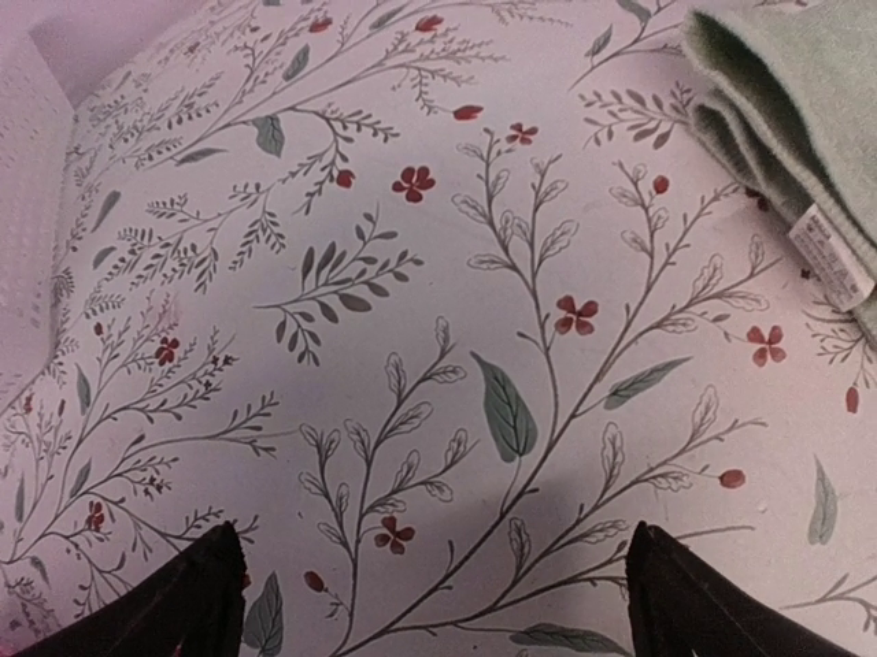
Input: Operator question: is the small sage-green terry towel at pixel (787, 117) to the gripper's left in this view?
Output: No
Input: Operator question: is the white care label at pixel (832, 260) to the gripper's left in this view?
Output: No
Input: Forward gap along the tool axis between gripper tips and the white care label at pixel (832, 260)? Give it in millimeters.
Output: Approx. 37mm
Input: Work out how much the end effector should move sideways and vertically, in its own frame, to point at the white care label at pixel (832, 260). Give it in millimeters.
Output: Right 115mm / up 60mm
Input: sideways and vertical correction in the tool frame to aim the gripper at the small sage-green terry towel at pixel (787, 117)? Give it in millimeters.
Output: Right 108mm / up 98mm
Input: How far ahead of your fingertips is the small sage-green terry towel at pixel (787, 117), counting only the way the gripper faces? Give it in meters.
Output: Approx. 0.061m
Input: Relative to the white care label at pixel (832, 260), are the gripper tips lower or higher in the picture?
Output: Lower
